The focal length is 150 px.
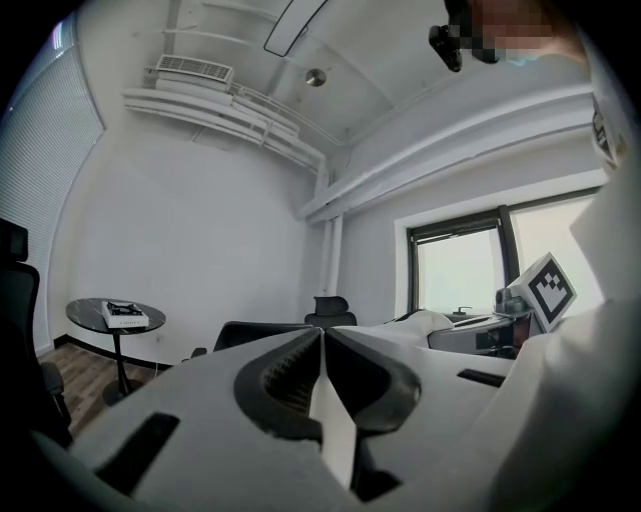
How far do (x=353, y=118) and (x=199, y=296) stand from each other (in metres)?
2.981

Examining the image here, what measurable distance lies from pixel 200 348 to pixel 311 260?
166.3 centimetres

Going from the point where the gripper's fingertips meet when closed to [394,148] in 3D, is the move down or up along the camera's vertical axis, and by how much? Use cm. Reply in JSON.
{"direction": "up", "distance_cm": 83.7}

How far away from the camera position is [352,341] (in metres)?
0.087

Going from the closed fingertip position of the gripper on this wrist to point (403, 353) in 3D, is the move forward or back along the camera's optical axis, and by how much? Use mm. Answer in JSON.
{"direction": "back", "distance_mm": 45}

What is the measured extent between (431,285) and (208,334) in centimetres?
235.4

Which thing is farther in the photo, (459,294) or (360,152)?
(360,152)

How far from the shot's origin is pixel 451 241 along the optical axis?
1.219m

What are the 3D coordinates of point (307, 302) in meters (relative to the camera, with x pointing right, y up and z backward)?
(-0.183, -0.667, -2.036)

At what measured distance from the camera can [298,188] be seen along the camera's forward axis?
2.187m

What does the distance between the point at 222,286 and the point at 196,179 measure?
4.204 ft

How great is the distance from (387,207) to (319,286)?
118.1 centimetres

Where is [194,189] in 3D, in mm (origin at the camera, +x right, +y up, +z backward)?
(-1432, 741, -1342)

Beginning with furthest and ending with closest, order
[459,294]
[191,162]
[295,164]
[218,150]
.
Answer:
[295,164] > [218,150] > [191,162] > [459,294]

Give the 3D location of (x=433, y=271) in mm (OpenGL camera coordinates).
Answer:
(1130, -171, -1320)

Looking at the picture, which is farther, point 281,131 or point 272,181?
point 272,181

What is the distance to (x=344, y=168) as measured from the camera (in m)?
2.002

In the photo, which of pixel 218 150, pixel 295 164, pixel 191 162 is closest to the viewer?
pixel 191 162

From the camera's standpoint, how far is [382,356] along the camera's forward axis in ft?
0.212

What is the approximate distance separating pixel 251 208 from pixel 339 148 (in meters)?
1.691

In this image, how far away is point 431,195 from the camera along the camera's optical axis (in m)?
1.152

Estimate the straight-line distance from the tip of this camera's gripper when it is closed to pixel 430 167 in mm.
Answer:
1341

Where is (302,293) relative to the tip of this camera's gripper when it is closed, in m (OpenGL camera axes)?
(-0.256, -0.479, -1.904)

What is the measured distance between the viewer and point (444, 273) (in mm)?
1230

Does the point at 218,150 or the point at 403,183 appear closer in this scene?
the point at 403,183

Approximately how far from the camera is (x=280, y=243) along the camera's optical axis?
6.297 ft

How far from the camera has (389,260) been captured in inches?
54.04
